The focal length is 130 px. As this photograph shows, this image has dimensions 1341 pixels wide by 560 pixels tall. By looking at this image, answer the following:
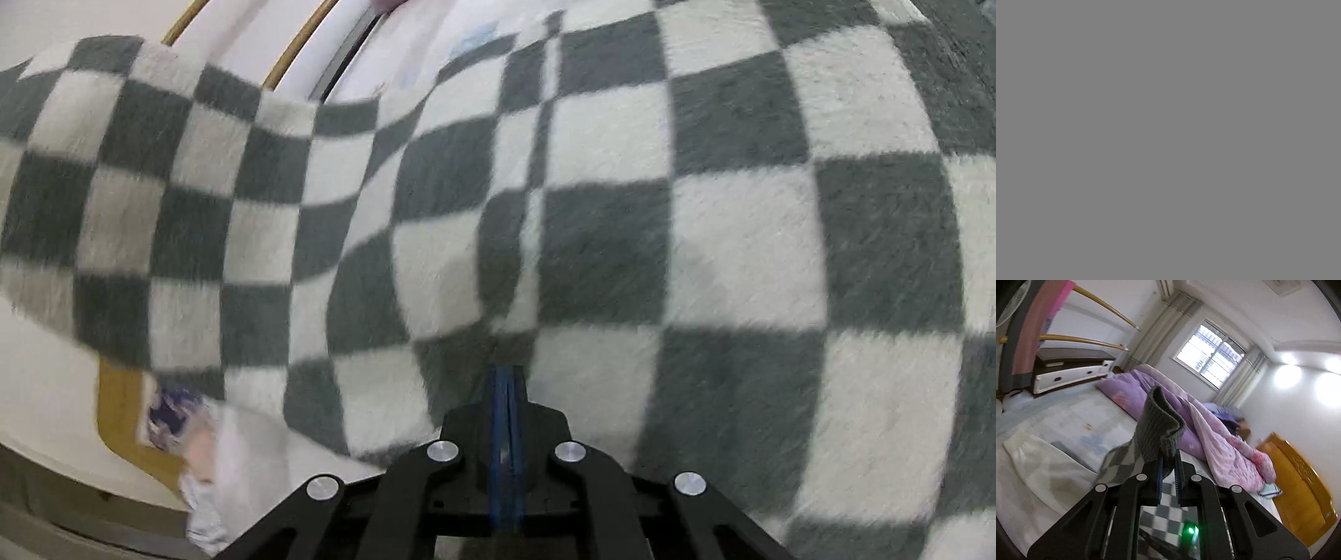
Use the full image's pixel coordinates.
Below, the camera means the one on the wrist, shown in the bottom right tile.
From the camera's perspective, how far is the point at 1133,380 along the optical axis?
32.66 inches

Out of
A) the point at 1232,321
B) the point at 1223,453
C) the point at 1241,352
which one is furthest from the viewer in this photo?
the point at 1241,352

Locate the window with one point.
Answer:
[1213,353]

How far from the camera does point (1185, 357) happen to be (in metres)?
2.84

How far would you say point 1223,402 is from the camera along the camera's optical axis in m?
2.88

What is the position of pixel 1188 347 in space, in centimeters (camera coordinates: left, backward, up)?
(-50.3, -274.6, 167.7)

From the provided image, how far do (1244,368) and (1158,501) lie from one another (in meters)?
3.33

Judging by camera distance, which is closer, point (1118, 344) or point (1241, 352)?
point (1118, 344)

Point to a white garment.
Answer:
(1034, 459)

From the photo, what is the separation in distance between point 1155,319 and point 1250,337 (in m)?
2.29

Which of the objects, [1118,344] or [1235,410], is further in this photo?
[1235,410]

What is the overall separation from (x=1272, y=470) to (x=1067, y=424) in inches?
53.49

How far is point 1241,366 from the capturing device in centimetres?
257.3

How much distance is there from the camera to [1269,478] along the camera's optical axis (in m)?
0.78

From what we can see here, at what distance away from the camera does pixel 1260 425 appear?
78.49 inches

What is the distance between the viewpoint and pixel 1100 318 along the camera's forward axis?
4.072 feet

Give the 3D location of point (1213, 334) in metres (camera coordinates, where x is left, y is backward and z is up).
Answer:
(-1.102, -2.571, 2.038)

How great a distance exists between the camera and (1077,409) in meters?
0.46

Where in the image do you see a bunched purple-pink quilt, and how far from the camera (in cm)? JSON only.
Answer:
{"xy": [1211, 435], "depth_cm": 79.4}

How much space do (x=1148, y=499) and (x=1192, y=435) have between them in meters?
0.76
